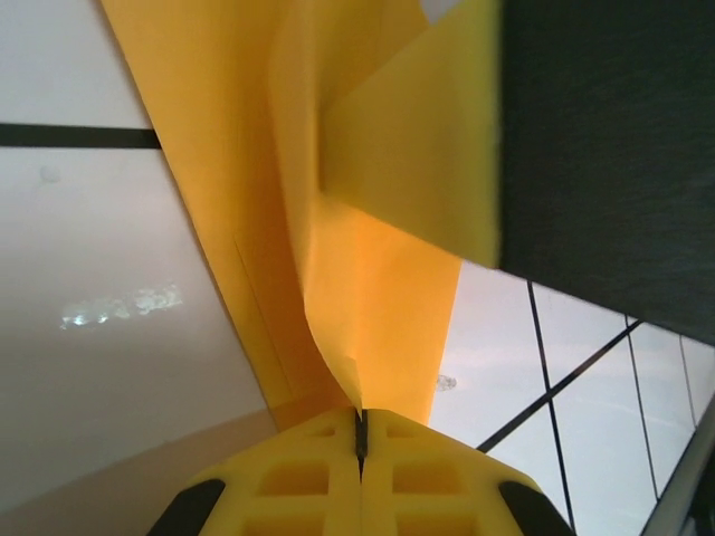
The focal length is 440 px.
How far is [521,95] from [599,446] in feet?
0.672

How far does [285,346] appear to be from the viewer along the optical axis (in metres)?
0.099

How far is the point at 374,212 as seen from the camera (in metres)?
0.077

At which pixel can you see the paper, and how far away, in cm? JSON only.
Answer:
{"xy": [369, 280], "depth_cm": 11.5}

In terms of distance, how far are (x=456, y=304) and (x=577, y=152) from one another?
0.093m

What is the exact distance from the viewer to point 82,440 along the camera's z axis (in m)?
0.073

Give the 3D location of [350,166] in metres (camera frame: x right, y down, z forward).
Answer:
(-0.001, -0.019, 0.081)

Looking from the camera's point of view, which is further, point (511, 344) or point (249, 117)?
point (511, 344)

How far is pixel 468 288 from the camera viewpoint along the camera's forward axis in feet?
0.488

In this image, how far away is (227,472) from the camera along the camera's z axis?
0.216ft

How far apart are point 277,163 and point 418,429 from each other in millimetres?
64

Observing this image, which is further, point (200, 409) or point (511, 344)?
point (511, 344)

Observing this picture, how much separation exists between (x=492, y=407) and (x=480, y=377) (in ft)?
0.038

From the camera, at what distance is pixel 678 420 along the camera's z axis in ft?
0.950

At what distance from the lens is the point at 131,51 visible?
0.084 meters

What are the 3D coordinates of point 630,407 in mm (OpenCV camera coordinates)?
(148, 73, 235)

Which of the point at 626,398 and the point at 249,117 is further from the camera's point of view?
the point at 626,398

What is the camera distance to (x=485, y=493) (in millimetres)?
61
